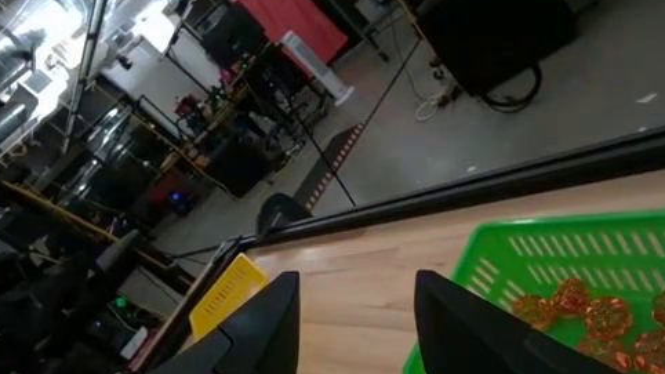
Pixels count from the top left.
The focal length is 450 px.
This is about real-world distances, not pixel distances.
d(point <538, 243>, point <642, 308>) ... 0.06 m.
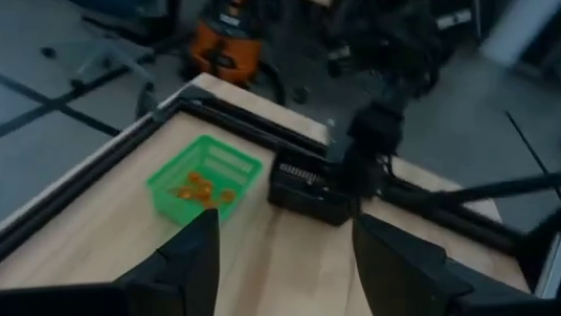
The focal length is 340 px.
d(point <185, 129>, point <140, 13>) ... 1.58 m.
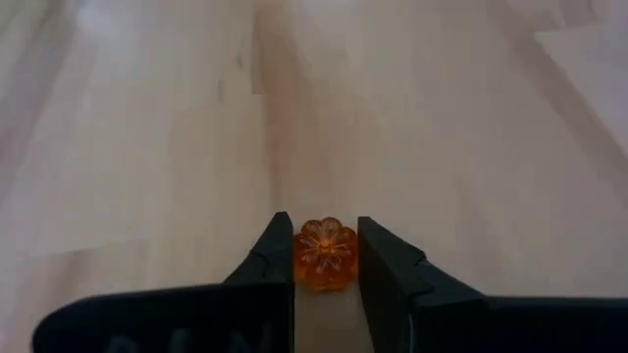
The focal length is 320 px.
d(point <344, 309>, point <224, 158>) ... 0.08 m.
